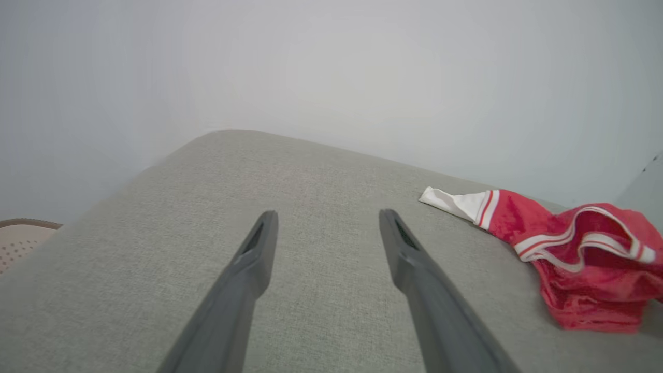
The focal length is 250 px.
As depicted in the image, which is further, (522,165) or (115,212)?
(522,165)

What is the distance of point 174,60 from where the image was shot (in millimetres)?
542

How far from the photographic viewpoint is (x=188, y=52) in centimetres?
53.5

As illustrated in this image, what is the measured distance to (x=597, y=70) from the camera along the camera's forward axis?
491 millimetres

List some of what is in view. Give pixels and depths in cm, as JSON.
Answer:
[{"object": "garment", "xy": [570, 259], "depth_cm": 25.4}]

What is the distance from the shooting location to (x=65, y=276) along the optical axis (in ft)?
0.681

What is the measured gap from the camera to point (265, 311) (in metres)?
0.209

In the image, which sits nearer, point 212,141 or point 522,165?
point 212,141

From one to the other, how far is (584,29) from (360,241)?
2.032ft

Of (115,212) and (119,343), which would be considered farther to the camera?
(115,212)

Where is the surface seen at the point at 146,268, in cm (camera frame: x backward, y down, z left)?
(-22.4, 8.0, 16.5)

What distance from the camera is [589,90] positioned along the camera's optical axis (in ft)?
1.656

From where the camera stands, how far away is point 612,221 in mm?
245

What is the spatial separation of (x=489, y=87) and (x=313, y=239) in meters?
0.524

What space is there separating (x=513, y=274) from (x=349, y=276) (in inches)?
6.78

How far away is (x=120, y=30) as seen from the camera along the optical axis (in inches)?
19.76

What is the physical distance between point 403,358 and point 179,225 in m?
0.245

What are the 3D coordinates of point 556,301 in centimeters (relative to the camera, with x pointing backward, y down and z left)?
(-23.2, 11.7, -21.6)
